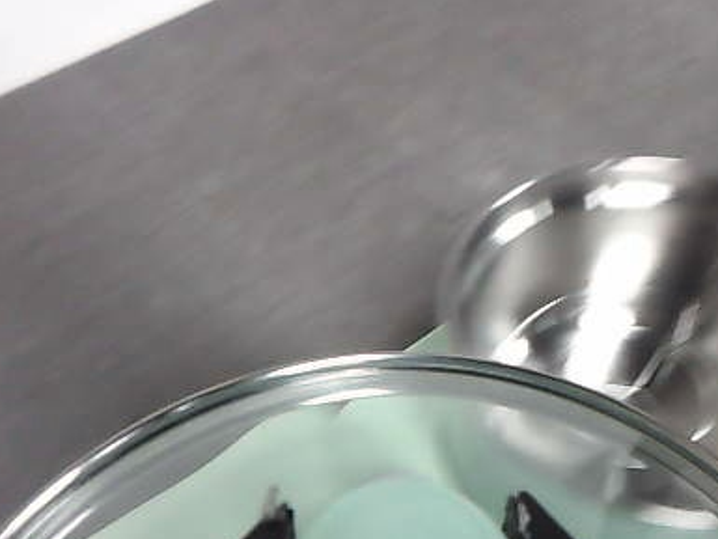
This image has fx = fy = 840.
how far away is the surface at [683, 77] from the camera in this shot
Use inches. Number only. 23.2
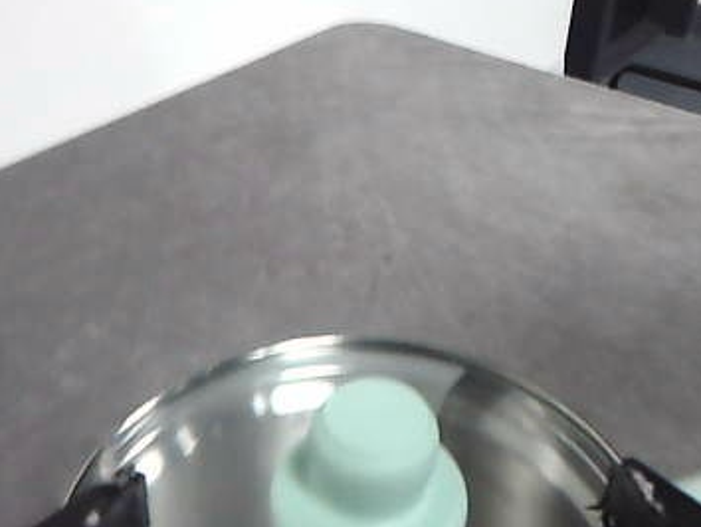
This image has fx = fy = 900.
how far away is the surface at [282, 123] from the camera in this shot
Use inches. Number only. 30.0
